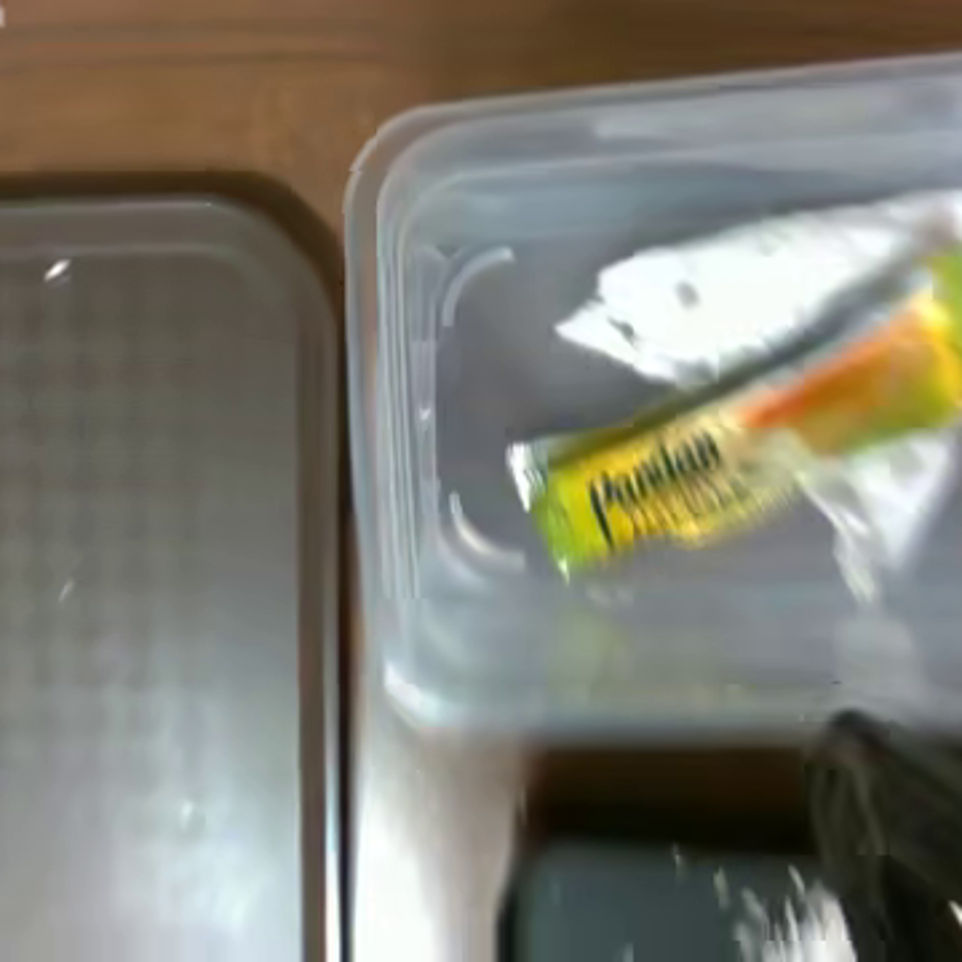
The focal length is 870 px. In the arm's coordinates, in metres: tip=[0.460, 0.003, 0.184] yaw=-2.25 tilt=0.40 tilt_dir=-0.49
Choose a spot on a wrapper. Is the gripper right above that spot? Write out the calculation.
Wrapper: at (765, 426)
Where the gripper would land: (419, 560)
Gap right in the image: about 0.101 m
Gap up in the image: about 0.045 m
Image right, in the arm's axes = (cos(yaw), sin(yaw)) = (cos(-2.25), sin(-2.25)) = (-0.628, -0.778)
Image up, in the arm's axes = (-sin(yaw), cos(yaw)) = (0.778, -0.628)
Move = gap right * image right + gap up * image up = 0.101 * (-0.628, -0.778) + 0.045 * (0.778, -0.628) = (-0.028, -0.107) m
New position = tip + move = (0.460, 0.003) + (-0.028, -0.107) = (0.432, -0.104) m
Distance to move = sqrt((-0.028)^2 + (-0.107)^2) = 0.111 m
Lined up (within 0.02 m)? 0.111 >= 0.02, so no
